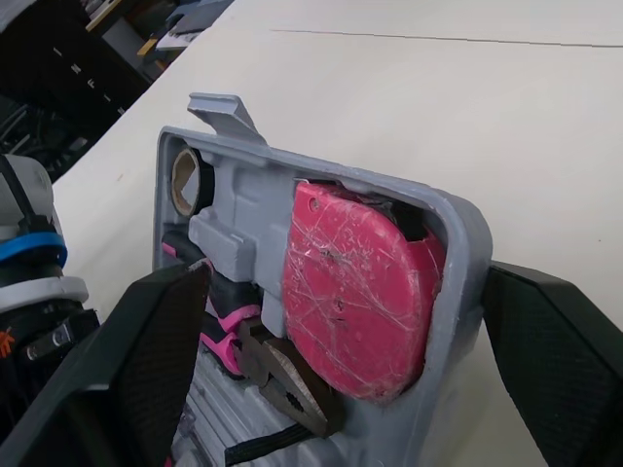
I'd like the distance from the camera to pixel (426,440).
=> Roughly 9.5 centimetres from the viewpoint.
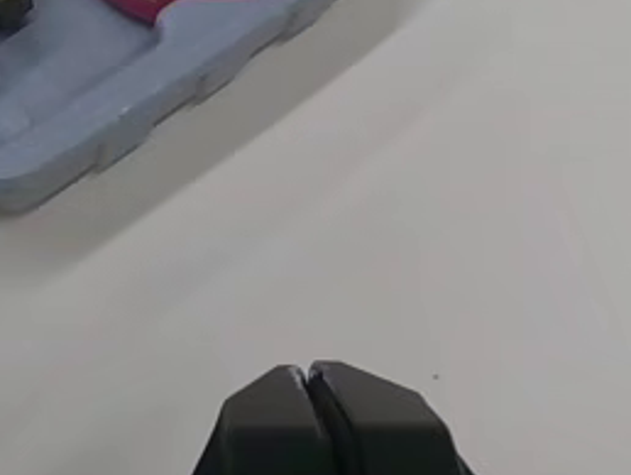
I'd like the distance from the camera to pixel (275,250).
=> Roughly 18.6 centimetres from the viewpoint.
